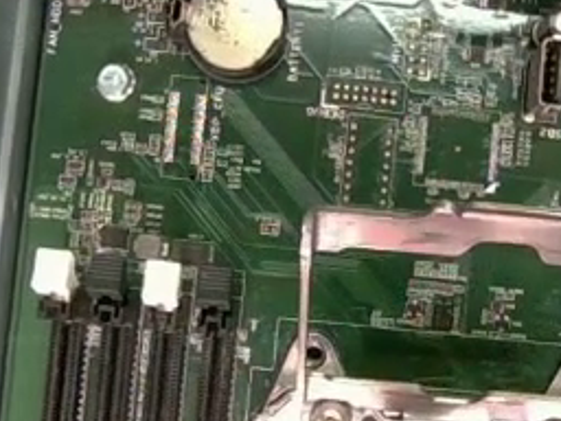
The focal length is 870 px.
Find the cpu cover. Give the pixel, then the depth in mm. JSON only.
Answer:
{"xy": [507, 229], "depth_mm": 178}

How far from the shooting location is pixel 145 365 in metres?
0.178

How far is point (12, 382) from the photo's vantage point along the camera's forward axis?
0.181m

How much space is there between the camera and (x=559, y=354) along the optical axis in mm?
176

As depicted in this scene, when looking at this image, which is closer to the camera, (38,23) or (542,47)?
(542,47)

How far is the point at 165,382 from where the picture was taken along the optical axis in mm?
178

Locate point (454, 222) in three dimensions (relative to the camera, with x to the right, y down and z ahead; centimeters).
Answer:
(3.6, 0.2, 17.8)

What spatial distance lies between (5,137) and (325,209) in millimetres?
66

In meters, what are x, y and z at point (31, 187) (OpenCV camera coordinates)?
(-0.051, -0.005, 0.186)

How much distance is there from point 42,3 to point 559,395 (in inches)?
5.33

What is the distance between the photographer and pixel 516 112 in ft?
0.591

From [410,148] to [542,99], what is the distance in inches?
1.14

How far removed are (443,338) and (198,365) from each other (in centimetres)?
5.1

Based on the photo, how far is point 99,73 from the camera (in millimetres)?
185

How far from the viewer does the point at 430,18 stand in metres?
0.182

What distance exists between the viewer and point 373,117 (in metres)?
0.182

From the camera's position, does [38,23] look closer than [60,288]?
No
